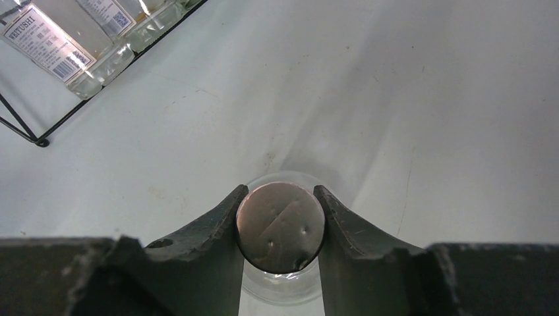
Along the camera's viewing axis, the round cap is 9.7 cm out.
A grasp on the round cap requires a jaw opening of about 3.0 cm.
